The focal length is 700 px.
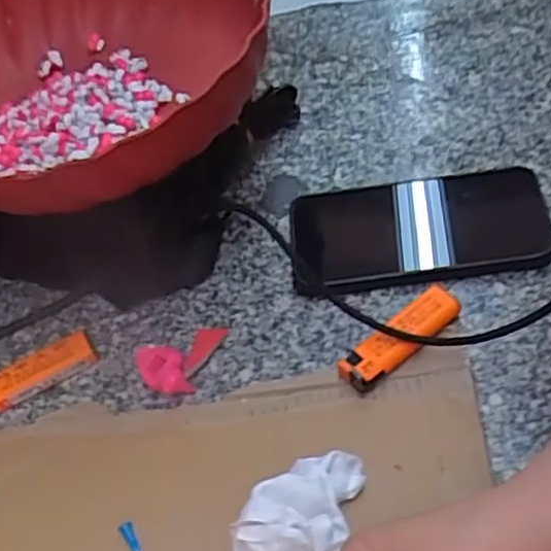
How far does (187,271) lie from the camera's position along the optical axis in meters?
0.496

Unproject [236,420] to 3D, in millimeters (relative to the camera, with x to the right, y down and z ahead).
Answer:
(-22, 84, 401)

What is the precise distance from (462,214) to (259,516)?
0.270 metres

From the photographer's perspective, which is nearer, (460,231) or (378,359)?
(378,359)

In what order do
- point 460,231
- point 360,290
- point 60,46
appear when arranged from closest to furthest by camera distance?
point 360,290
point 460,231
point 60,46

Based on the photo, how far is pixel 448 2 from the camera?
61.2cm

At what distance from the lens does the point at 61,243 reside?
47.2cm

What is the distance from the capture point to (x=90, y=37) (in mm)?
563

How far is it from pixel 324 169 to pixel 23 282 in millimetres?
223

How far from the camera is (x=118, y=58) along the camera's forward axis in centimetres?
53.1

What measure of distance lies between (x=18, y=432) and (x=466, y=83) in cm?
40.0

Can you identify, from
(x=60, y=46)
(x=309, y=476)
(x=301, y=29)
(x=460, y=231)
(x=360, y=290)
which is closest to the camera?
(x=309, y=476)

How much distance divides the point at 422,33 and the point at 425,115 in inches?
3.54

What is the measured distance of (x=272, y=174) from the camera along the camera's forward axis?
20.76 inches

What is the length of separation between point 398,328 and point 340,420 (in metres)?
0.066

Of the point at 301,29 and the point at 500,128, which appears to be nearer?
the point at 500,128

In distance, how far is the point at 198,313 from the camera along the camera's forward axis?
46.0cm

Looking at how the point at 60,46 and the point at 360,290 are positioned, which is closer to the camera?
the point at 360,290

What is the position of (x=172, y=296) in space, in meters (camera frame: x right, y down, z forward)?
(-0.066, 0.015, 0.472)

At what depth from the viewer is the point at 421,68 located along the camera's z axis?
569 millimetres

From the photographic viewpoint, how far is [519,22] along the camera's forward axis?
0.582 meters

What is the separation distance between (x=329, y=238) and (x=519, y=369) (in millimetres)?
235

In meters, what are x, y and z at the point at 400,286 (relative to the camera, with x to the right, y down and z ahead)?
(0.078, 0.008, 0.439)
